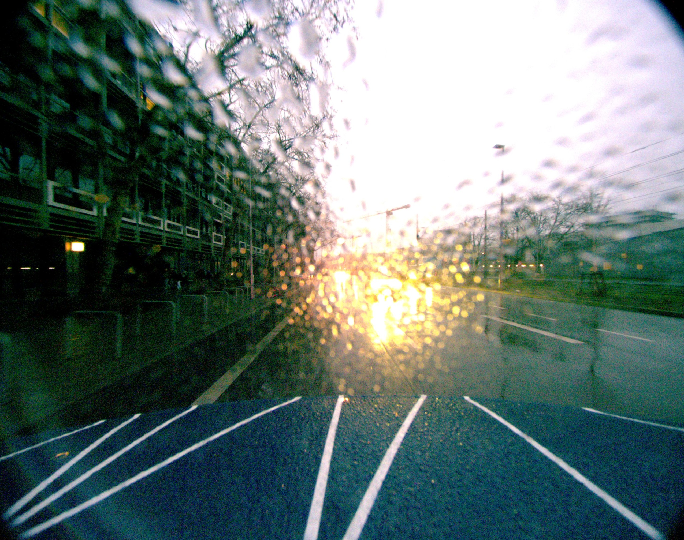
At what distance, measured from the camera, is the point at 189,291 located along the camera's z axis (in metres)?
18.1

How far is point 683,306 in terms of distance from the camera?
826cm

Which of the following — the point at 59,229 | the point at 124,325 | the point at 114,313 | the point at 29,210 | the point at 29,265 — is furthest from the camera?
the point at 29,265

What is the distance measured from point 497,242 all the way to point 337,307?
5777 cm

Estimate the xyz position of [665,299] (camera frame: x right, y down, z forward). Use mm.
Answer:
(13171, 1202, 9887)

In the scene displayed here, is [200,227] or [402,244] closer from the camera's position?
[200,227]

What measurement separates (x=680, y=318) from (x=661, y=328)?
4.45ft

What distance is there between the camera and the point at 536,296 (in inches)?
452

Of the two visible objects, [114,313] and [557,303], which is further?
[557,303]

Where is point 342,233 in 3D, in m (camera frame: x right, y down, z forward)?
(0.09, -8.70, 59.12)

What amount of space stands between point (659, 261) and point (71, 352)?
5390 centimetres

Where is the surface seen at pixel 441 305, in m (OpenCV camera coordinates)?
(4.34, 1.55, 10.56)

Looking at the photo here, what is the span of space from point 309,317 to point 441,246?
242 ft

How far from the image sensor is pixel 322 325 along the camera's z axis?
7461mm

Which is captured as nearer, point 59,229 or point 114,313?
point 114,313

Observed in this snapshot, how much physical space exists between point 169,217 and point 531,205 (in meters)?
62.8

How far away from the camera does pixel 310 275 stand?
40754mm

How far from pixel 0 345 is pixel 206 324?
3997 mm

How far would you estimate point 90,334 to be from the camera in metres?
6.40

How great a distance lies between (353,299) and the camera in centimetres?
1362

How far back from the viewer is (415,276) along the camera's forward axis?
22523mm

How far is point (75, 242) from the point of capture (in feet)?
43.8

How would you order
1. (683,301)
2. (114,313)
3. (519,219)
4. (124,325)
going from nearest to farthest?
(124,325), (114,313), (683,301), (519,219)
